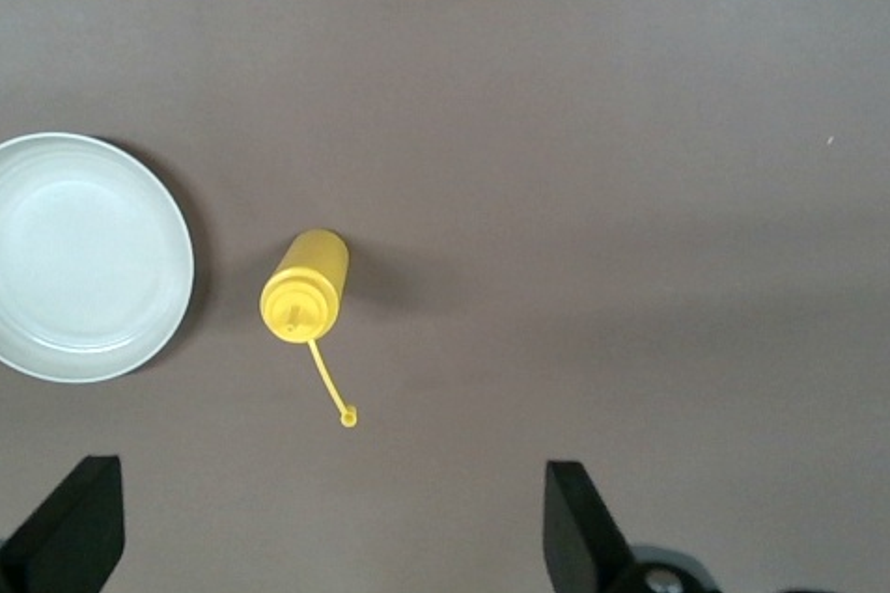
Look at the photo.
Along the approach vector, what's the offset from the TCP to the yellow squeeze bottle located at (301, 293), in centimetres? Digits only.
26.6
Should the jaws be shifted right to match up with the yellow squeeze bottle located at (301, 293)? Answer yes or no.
no
